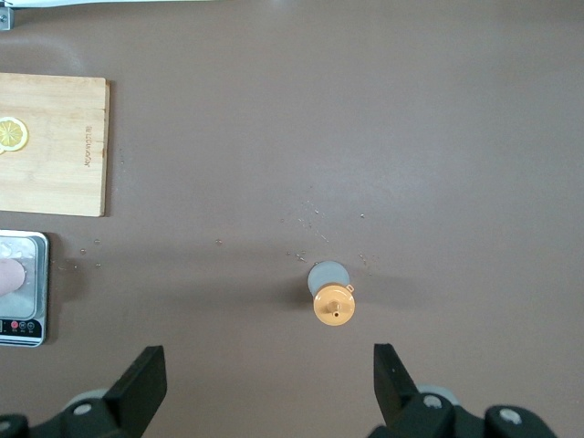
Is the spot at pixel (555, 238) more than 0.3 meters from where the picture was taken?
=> yes
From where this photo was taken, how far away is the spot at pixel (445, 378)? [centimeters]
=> Its depth is about 60.8 centimeters.
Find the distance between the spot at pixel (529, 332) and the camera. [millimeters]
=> The depth is 598 millimeters.
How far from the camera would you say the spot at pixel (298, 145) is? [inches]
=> I'd say 23.9 inches.
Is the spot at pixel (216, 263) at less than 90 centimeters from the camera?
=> yes
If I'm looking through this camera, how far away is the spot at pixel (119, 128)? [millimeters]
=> 620 millimeters.
